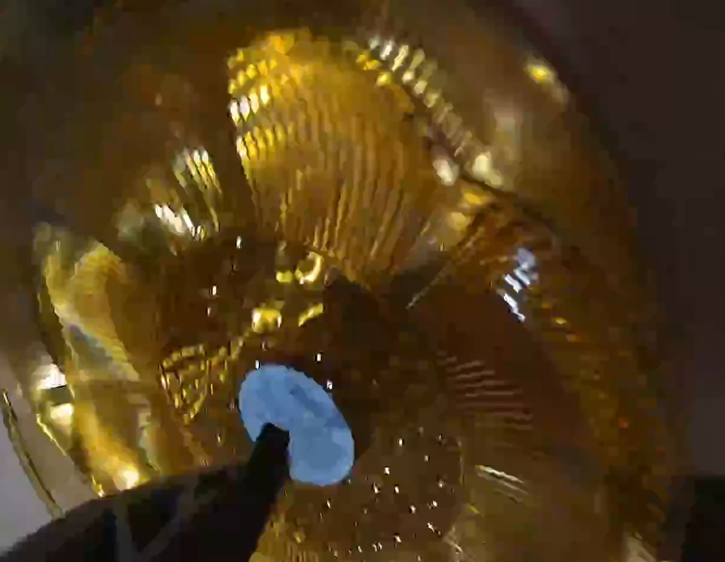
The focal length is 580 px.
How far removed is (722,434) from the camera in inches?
4.37

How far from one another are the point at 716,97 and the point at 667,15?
0.054 ft

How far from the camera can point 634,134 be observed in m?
0.10

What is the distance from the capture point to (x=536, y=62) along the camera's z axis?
0.10 metres

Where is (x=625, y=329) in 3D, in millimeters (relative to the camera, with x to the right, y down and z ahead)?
(52, 10, 110)

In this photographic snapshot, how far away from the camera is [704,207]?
0.319 ft

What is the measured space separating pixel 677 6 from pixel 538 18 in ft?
0.08

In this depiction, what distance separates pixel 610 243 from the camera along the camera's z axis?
0.11 meters

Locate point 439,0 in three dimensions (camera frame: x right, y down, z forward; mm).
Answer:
(12, -50, 100)

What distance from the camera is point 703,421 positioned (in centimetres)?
11.2

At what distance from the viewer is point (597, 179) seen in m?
0.10

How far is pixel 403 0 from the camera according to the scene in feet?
0.33

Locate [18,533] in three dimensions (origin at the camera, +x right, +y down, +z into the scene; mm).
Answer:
(-254, 179, 416)

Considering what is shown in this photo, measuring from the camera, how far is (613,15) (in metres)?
0.09
